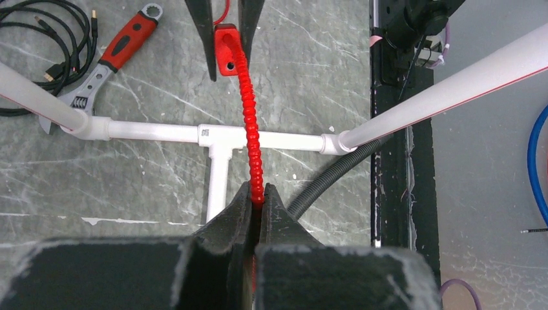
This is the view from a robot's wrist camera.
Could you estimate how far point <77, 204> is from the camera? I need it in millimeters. 382 millimeters
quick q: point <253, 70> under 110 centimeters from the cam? yes
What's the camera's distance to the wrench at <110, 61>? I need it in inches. 16 inches
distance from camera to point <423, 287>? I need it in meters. 0.03 meters
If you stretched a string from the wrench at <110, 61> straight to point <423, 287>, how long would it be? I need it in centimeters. 49 centimeters
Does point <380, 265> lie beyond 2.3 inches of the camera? no
